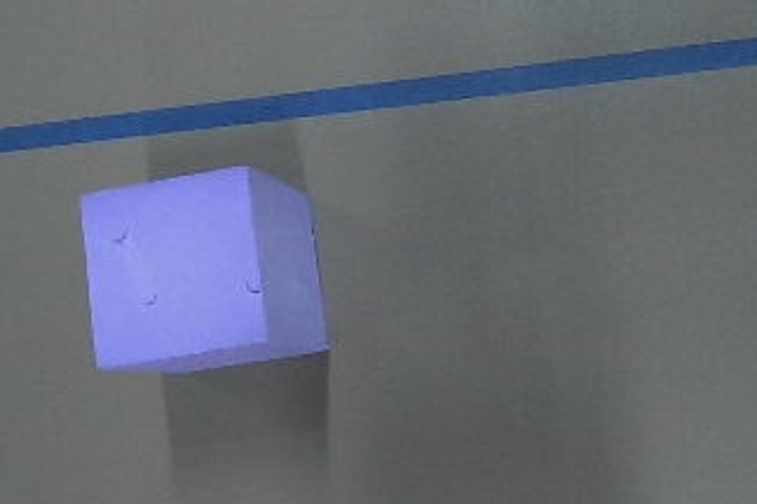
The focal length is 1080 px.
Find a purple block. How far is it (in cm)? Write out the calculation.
Pixel: (200, 256)
Endpoints: (90, 286), (315, 254)
Size in pixels = √((315 - 90)² + (286 - 254)²) = 227 px
Physical size ≈ 8.0 cm
Distance from the camera = focal length × physical size / size in pixels = 1080 × 8.0 / 227 = 38.1 cm
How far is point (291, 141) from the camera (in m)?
0.419
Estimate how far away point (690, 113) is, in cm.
39.4
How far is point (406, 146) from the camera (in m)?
0.411
